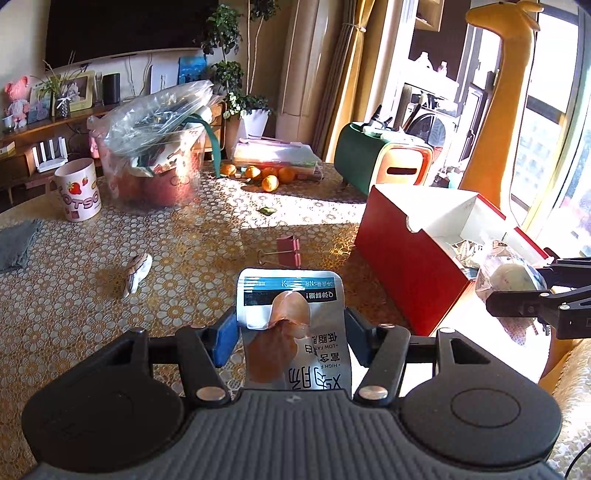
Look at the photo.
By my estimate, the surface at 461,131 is 2.020 metres from the camera.
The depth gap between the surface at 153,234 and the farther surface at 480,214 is 0.064 metres.
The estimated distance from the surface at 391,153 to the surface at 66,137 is 1.912 metres.
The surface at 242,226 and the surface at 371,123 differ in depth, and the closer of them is the surface at 242,226.
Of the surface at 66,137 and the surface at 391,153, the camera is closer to the surface at 391,153.
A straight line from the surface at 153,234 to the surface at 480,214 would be 0.594 metres long.
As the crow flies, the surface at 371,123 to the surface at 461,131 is 2.152 metres.
